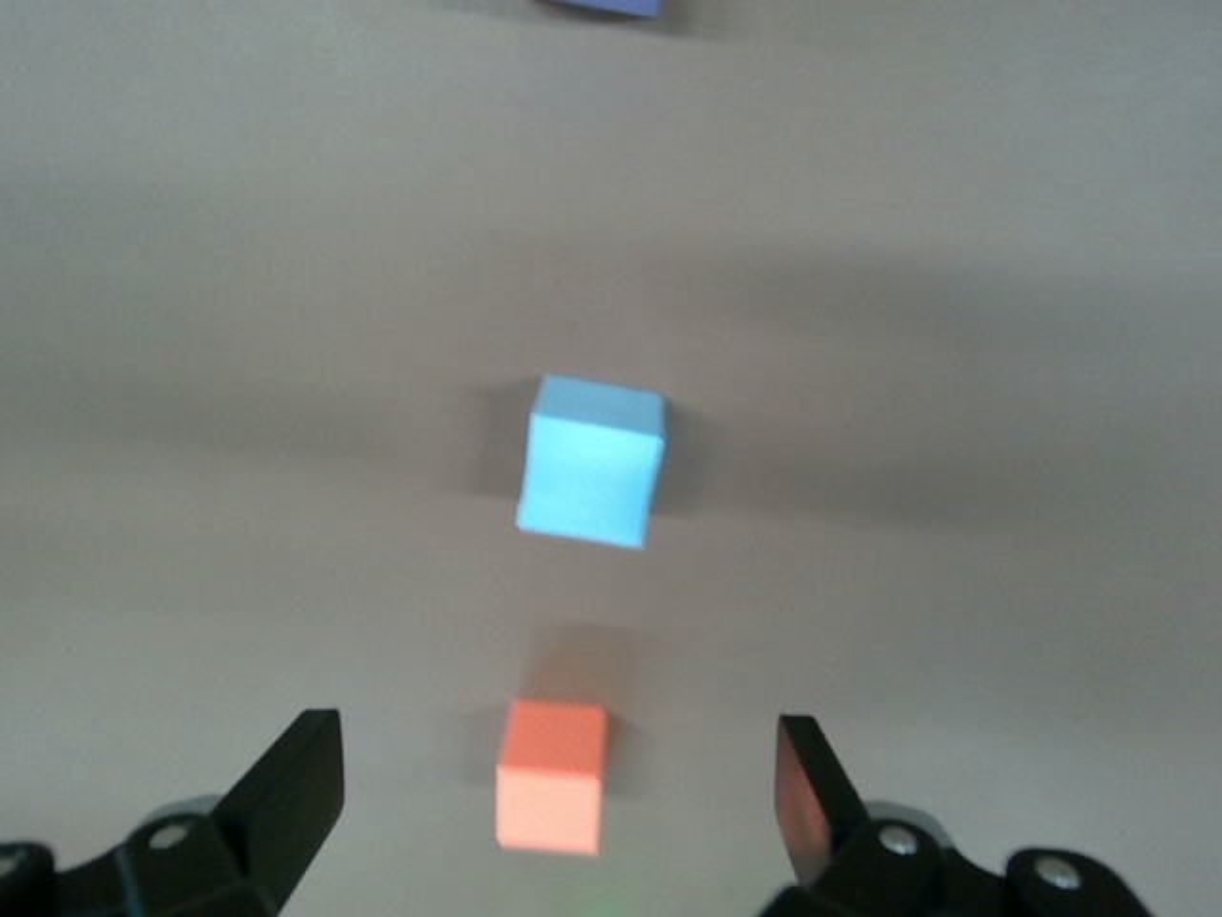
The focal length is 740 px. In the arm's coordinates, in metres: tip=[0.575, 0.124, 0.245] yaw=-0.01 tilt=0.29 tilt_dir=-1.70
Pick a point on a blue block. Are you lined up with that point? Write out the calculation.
Blue block: at (590, 463)
Going straight down, the gripper lands at: (602, 427)
Gap right in the image ≈ -0.005 m
Gap up in the image ≈ -0.016 m
Image right, in the arm's axes = (cos(yaw), sin(yaw)) = (cos(-0.01), sin(-0.01)) = (1.000, -0.010)
Image up, in the arm's axes = (-sin(yaw), cos(yaw)) = (0.010, 1.000)
Move = gap right · image right + gap up · image up = -0.005 · (1.000, -0.010) + (-0.016) · (0.010, 1.000) = (-0.005, -0.016) m
Target = tip + move = (0.575, 0.124) + (-0.005, -0.016) = (0.570, 0.108) m
Length of the move = √((-0.005)² + (-0.016)²) = 0.017 m
Lined up (within 0.02 m)? 0.017 < 0.02, so yes
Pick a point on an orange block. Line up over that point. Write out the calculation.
Orange block: at (550, 774)
Going straight down, the gripper lands at: (602, 427)
Gap right in the image ≈ -0.033 m
Gap up in the image ≈ -0.217 m
Image right, in the arm's axes = (cos(yaw), sin(yaw)) = (cos(-0.01), sin(-0.01)) = (1.000, -0.010)
Image up, in the arm's axes = (-sin(yaw), cos(yaw)) = (0.010, 1.000)
Move = gap right · image right + gap up · image up = -0.033 · (1.000, -0.010) + (-0.217) · (0.010, 1.000) = (-0.035, -0.217) m
Target = tip + move = (0.575, 0.124) + (-0.035, -0.217) = (0.540, -0.093) m
Length of the move = √((-0.035)² + (-0.217)²) = 0.220 m
Lined up to begin with (within 0.02 m)? 0.220 ≥ 0.02, so no
